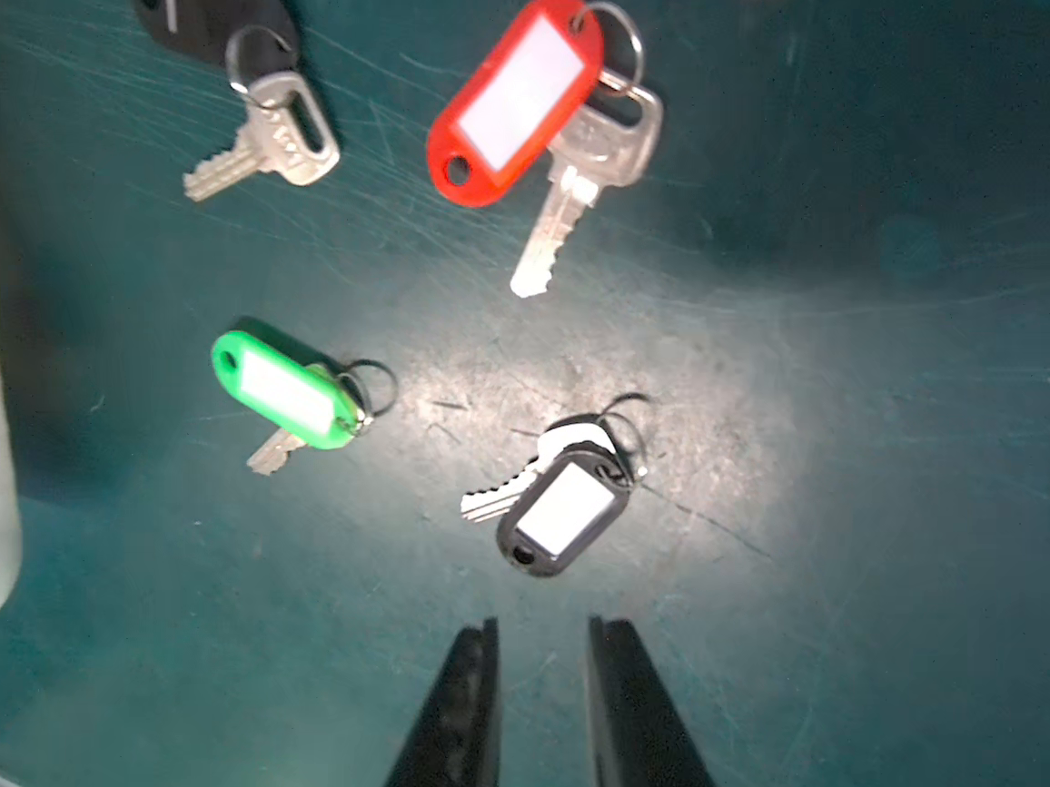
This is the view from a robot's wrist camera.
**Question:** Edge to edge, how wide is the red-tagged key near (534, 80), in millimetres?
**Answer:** Something like 21 millimetres.

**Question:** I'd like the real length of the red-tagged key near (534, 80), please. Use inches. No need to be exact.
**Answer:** Maybe 2 inches.

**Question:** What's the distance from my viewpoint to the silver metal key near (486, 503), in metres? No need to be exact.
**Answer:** The silver metal key near (486, 503) sits about 0.18 metres away.

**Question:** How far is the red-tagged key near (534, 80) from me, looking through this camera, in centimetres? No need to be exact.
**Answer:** I'd say 13 centimetres.

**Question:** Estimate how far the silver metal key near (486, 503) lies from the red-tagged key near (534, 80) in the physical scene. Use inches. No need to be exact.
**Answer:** roughly 4 inches

